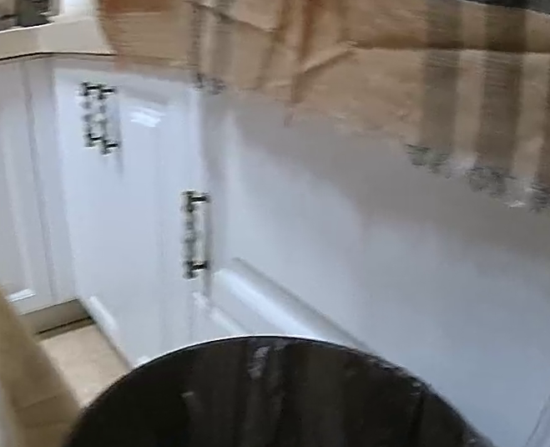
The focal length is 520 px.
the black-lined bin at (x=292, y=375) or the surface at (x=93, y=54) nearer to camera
black-lined bin at (x=292, y=375)
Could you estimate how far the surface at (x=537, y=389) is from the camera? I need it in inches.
13.0
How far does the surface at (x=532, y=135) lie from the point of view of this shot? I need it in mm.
266
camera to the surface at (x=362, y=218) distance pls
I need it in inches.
17.6
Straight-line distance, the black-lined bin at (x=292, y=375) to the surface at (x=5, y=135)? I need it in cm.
92.5
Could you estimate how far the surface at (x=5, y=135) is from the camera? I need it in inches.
40.3
